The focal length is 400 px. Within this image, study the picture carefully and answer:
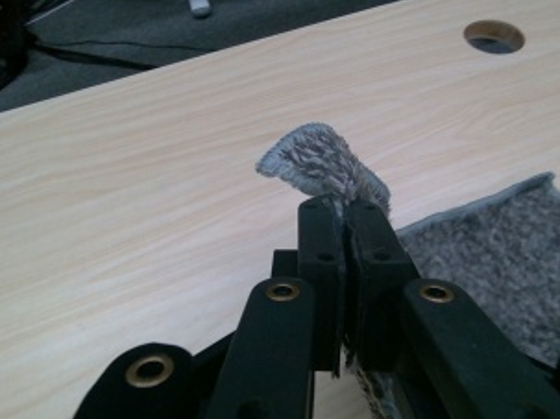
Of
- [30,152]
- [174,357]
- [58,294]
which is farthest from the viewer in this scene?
[30,152]

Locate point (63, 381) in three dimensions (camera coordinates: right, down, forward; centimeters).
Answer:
(-10.9, 8.7, 20.8)

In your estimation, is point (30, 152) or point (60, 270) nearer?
point (60, 270)

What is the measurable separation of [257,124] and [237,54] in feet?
0.29

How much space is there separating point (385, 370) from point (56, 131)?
315mm

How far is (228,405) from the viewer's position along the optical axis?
5.1 centimetres

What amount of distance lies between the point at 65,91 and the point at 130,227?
1.36m

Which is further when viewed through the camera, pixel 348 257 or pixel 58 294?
pixel 58 294

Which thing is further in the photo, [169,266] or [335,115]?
[335,115]

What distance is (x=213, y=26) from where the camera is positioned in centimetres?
154.4

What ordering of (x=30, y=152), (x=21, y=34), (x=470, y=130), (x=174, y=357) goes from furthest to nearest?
(x=21, y=34) → (x=30, y=152) → (x=470, y=130) → (x=174, y=357)

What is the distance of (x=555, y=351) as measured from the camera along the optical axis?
19.1 cm

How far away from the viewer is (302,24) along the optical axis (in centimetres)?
151.0

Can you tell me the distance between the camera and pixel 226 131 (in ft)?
0.98

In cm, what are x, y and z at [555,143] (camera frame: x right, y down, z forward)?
(19.0, -4.6, 26.5)

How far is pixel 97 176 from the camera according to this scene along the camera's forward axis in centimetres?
28.5

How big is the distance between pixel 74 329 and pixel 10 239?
0.08 metres

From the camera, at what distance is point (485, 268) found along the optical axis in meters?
0.22

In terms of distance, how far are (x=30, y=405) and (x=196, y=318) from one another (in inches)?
3.47

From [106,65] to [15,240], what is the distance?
4.572ft

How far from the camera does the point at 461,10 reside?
1.184 feet

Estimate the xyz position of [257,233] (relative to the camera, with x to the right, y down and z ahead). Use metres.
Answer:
(-0.013, 0.015, 0.246)

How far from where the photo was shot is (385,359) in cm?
8.1
